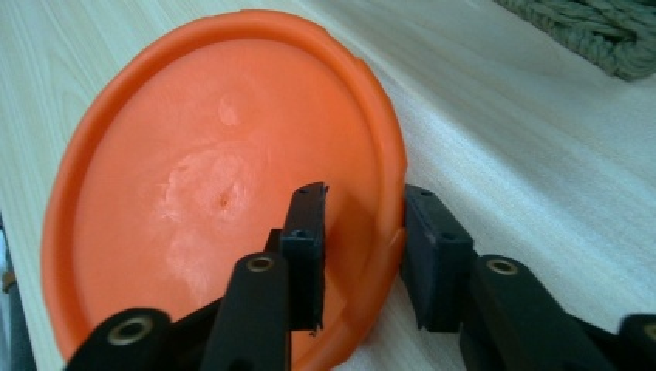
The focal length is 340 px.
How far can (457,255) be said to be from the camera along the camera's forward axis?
68 millimetres

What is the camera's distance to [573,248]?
9.4cm

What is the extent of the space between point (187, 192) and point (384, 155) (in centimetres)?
7.5

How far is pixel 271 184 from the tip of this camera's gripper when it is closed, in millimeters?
28

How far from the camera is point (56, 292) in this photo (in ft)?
0.382

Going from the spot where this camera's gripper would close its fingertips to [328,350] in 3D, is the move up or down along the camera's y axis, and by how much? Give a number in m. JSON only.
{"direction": "down", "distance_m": 0.034}

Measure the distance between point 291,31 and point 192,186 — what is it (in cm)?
6.5

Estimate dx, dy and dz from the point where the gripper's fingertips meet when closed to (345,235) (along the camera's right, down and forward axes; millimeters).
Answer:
(-4, 8, -17)

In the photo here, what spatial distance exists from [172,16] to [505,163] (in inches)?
7.27

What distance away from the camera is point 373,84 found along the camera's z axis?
9.5 cm

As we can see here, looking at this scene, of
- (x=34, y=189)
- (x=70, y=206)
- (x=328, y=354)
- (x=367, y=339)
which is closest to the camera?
(x=328, y=354)

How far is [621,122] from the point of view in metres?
0.098

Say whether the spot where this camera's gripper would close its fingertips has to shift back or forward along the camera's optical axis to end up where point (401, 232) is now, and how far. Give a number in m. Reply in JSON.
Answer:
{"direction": "back", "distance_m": 0.026}

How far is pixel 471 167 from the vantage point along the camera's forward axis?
4.29 inches

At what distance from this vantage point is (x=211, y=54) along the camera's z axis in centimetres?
13.7

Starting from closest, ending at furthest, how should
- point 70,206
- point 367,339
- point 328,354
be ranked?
point 328,354 < point 367,339 < point 70,206

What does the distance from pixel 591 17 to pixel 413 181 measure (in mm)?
67

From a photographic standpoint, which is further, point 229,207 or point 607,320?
point 229,207

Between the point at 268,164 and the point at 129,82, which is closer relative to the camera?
the point at 268,164

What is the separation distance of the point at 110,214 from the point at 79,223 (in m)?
0.016

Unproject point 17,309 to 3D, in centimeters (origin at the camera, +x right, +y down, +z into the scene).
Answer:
(-15.3, 6.1, 16.5)

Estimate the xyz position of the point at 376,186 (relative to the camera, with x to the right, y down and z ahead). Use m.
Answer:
(0.014, 0.000, 0.093)

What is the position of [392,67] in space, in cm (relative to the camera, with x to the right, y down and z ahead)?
(2.5, -4.5, 12.9)

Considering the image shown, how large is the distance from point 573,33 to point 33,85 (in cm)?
29.0

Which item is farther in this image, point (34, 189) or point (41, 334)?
point (34, 189)

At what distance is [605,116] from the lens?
99 millimetres

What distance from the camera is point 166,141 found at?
136 mm
